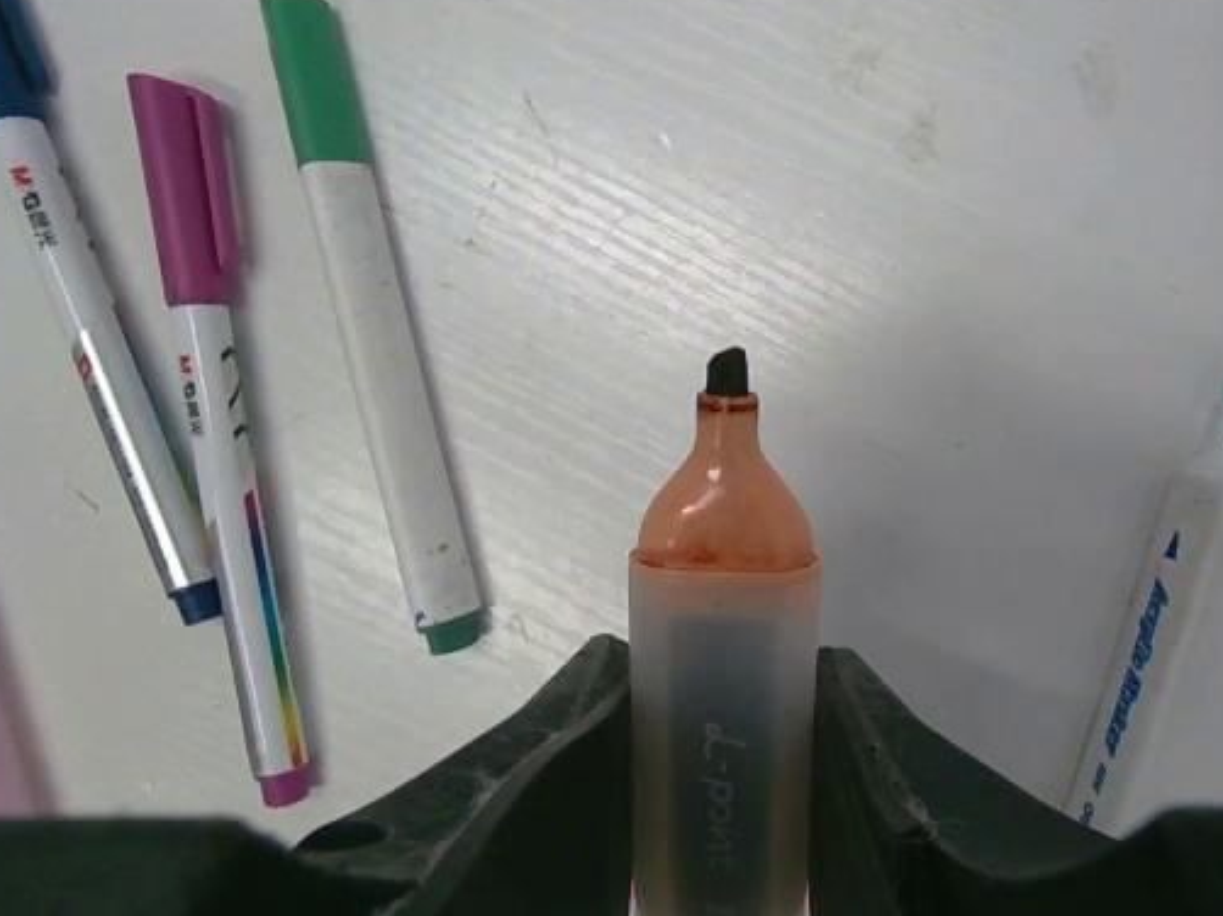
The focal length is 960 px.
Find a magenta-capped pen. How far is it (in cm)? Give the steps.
Pixel: (179, 123)
Edge pixels: (172, 81), (297, 799)
Size in pixels = √((297 − 172)² + (799 − 81)²) = 729 px
Real size ≈ 13.7 cm
Depth = focal length × real size / size in pixels = 960 × 13.7 / 729 = 18.0 cm
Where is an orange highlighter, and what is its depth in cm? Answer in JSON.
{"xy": [727, 571], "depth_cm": 11.4}
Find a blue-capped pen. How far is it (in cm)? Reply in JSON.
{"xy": [28, 152], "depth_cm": 17.5}
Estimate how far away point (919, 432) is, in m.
0.176
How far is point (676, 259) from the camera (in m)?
0.175
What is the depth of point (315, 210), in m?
0.173
